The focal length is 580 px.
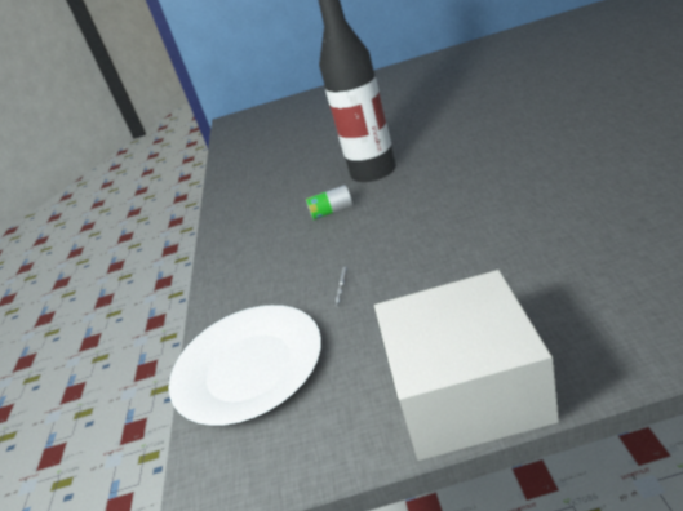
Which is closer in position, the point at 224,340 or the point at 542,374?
the point at 542,374

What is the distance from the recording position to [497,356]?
1.480 feet

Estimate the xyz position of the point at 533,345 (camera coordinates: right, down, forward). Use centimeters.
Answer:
(14.8, 6.9, 45.1)

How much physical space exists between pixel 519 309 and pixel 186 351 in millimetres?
367

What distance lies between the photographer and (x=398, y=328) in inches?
19.88

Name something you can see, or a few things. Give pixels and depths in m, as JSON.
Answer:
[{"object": "battery", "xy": [329, 203], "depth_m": 0.826}, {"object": "plate", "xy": [244, 364], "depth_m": 0.629}, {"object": "bottle", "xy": [353, 90], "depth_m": 0.812}, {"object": "box", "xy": [466, 364], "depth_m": 0.453}]

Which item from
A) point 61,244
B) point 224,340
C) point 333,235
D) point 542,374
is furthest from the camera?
point 61,244

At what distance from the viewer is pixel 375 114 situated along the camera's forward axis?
84.2 centimetres

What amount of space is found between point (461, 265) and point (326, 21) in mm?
385

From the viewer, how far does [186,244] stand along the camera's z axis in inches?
88.39

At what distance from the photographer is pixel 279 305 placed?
70.4cm

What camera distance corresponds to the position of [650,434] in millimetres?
1148

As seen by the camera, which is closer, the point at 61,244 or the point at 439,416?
the point at 439,416

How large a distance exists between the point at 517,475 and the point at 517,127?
676 millimetres

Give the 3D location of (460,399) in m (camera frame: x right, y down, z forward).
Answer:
(0.091, 0.110, 0.452)

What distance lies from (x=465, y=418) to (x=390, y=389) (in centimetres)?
10.4

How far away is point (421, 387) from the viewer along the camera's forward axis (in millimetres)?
446

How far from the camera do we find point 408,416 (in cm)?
45.5
